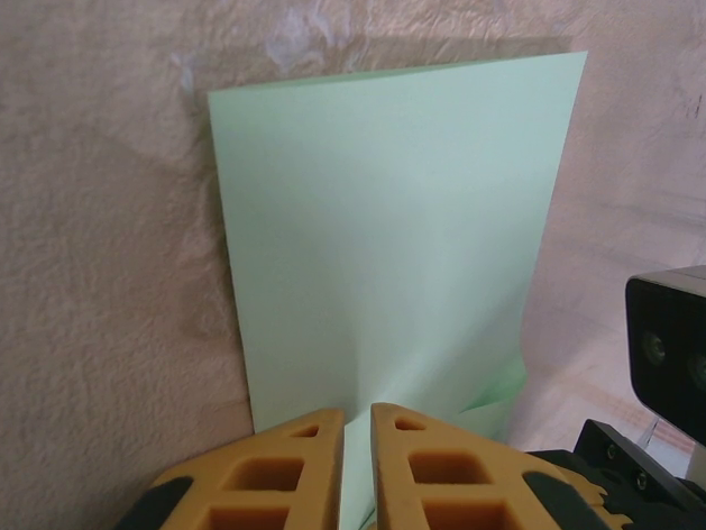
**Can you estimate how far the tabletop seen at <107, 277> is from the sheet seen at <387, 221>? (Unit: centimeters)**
4.8 cm

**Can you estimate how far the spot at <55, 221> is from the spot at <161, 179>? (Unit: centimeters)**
1.2 cm

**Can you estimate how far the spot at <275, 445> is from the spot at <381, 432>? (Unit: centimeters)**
1.8 cm

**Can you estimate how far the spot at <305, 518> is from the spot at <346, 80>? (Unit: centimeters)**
6.0 cm

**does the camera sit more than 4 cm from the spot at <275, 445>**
yes

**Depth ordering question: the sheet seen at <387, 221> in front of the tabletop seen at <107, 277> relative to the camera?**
no

